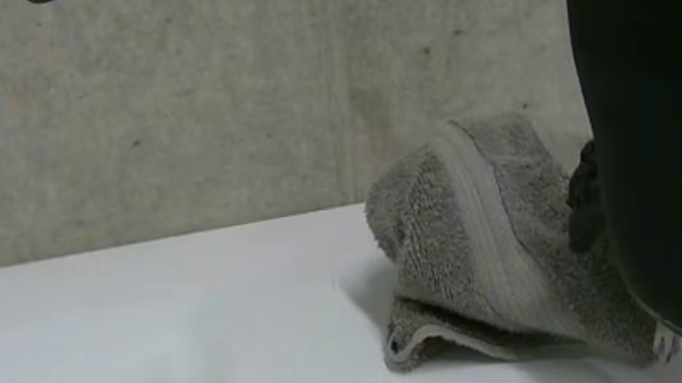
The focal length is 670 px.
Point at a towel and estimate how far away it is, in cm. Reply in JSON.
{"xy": [465, 216], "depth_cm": 37.4}
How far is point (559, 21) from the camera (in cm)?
74.6
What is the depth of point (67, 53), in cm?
62.1
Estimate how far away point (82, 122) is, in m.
0.638
